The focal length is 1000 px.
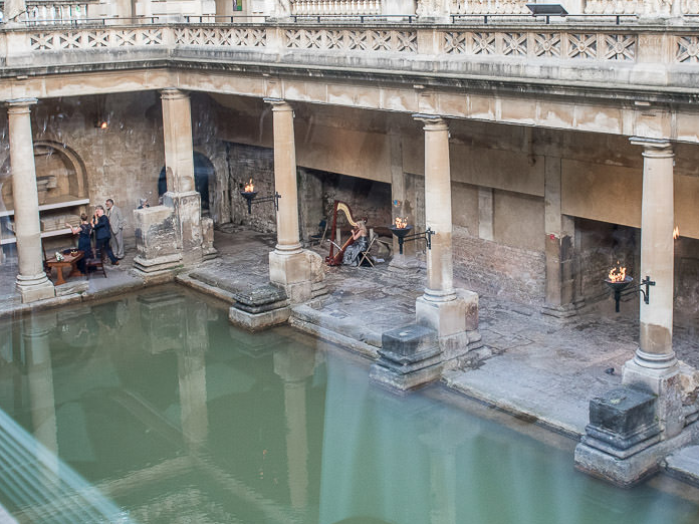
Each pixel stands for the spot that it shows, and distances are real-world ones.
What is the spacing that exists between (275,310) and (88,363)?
3.49 metres

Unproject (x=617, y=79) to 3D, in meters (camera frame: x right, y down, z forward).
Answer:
(3.19, -2.17, 11.65)

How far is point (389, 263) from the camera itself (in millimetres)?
20103

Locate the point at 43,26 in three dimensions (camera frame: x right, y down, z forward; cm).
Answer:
(-557, -431, 1834)

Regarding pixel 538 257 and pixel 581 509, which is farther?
pixel 538 257

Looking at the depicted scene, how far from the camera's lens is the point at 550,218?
54.6 feet

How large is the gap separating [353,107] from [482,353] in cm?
564

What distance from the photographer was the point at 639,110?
11624 millimetres

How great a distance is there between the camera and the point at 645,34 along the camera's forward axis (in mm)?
11318

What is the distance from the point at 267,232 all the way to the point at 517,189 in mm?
7466

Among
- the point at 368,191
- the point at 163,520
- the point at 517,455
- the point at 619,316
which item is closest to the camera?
the point at 163,520

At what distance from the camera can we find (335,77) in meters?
16.3

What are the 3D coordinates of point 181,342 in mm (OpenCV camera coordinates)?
(-2715, 1286, 16663)

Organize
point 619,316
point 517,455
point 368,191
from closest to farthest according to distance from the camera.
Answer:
1. point 517,455
2. point 619,316
3. point 368,191

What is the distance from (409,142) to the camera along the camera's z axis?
1924 centimetres

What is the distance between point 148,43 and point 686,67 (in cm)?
1200

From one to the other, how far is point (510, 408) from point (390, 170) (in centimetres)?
768

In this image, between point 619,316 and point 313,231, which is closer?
point 619,316

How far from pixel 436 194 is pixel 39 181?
1021 centimetres

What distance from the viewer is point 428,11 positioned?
1426 cm

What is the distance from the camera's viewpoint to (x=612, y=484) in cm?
1124

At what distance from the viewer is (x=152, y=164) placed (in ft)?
72.6

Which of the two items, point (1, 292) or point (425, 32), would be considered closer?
point (425, 32)
